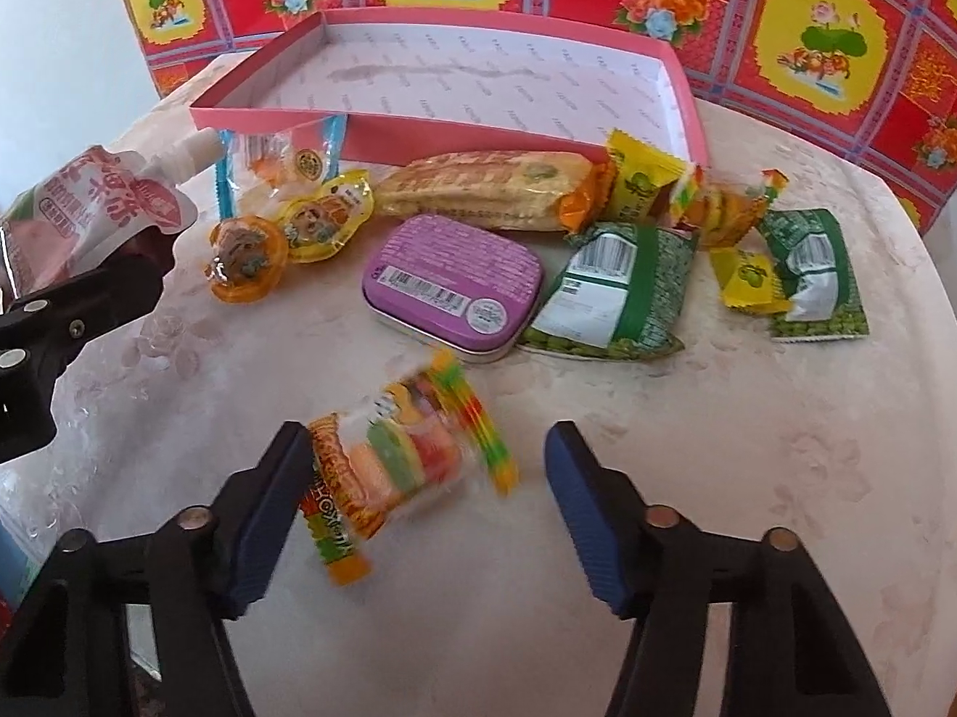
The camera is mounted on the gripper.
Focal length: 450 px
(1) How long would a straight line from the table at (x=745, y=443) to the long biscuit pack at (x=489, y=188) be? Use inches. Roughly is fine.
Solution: Approximately 5 inches.
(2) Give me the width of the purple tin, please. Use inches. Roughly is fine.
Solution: Around 2 inches, I'd say.
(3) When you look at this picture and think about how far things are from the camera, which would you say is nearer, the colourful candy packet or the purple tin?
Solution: The colourful candy packet sits closer.
